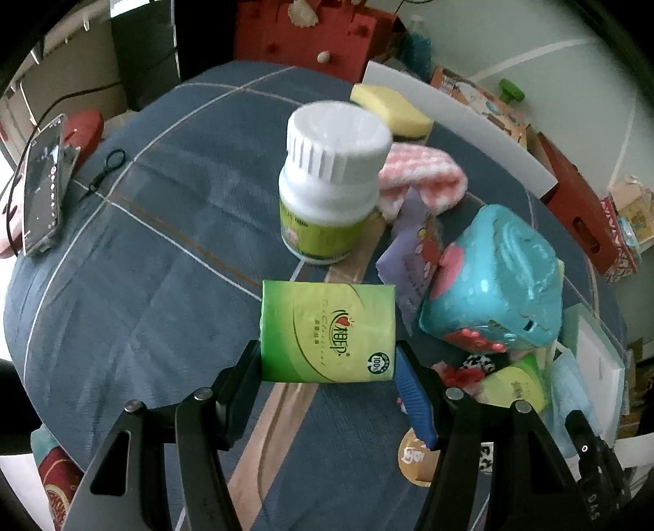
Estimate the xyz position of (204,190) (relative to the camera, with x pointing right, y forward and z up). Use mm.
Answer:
(-103, 187, 77)

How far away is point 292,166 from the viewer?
4.49 inches

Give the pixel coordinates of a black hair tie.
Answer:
[107, 165]

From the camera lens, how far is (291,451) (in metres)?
0.13

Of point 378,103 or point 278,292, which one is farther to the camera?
point 378,103

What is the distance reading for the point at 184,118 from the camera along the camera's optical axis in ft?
0.70

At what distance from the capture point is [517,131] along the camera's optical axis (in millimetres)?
339

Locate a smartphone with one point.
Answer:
(41, 192)

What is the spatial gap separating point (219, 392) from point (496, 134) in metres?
0.49

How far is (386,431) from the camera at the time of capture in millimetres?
146

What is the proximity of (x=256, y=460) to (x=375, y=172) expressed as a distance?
17.9cm

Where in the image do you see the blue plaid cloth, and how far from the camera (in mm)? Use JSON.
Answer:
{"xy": [135, 285], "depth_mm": 149}

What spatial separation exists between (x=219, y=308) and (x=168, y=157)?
0.17 meters

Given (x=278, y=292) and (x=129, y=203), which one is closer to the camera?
(x=278, y=292)

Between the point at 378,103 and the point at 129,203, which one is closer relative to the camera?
the point at 129,203

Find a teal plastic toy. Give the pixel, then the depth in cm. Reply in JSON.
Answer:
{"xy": [494, 282], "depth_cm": 10.5}

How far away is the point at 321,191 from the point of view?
0.381 feet

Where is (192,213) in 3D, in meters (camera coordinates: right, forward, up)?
(-0.108, 0.178, 0.055)

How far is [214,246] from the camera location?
17.3 cm

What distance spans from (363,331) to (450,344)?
111 mm

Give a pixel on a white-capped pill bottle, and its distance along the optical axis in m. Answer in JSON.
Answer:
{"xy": [331, 184], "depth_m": 0.111}

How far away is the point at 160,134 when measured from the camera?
0.20 m
